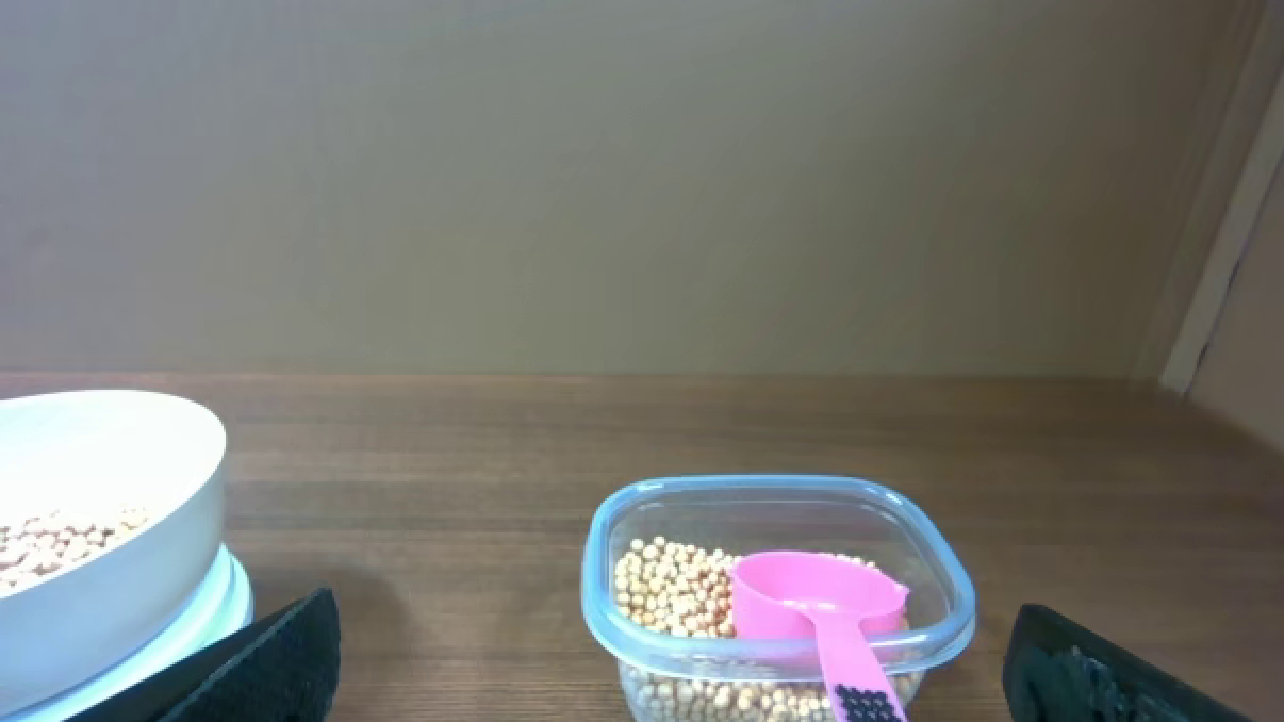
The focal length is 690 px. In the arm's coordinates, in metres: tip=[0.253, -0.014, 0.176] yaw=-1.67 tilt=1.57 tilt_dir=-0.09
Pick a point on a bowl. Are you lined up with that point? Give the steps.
Bowl: pixel (107, 450)
Going straight down, the gripper lands: below the picture
Offset right in the picture ≈ -0.279 m
Offset up in the picture ≈ 0.218 m
Picture right, in the arm's axes = (cos(yaw), sin(yaw)) = (cos(-1.67), sin(-1.67)) = (-0.099, -0.995)
Picture up, in the arm's axes = (-sin(yaw), cos(yaw)) = (0.995, -0.099)
Move = offset right × picture right + offset up × picture up = -0.279 × (-0.099, -0.995) + 0.218 × (0.995, -0.099) = (0.245, 0.256) m
New position = tip + move = (0.253, -0.014) + (0.245, 0.256) = (0.498, 0.242) m
Distance to move = √(0.245² + 0.256²) = 0.354 m
Lined up (within 0.02 m)? 0.354 ≥ 0.02, so no
